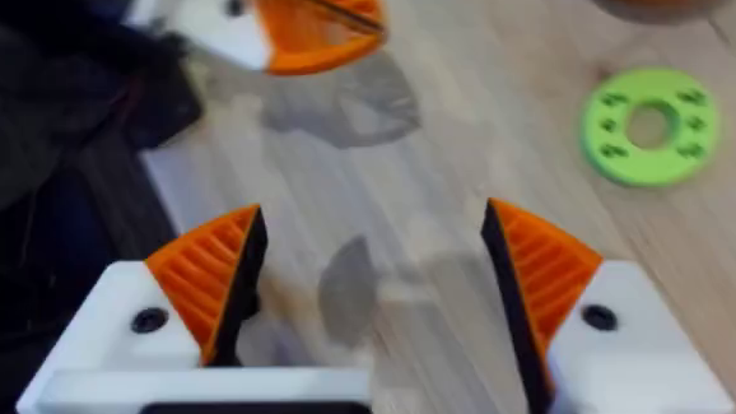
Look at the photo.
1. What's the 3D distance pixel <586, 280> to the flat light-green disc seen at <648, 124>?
Looks like 27.8 cm.
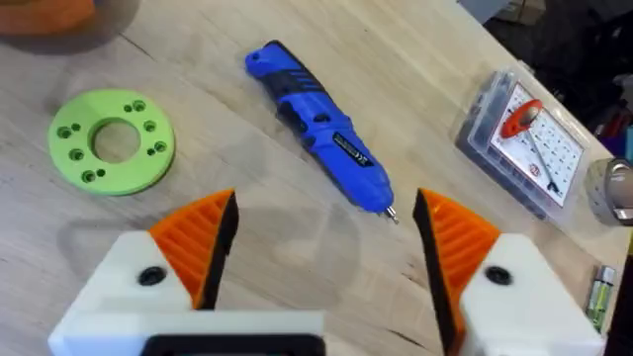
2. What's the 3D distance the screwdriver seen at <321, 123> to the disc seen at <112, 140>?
Looks like 18.4 cm.
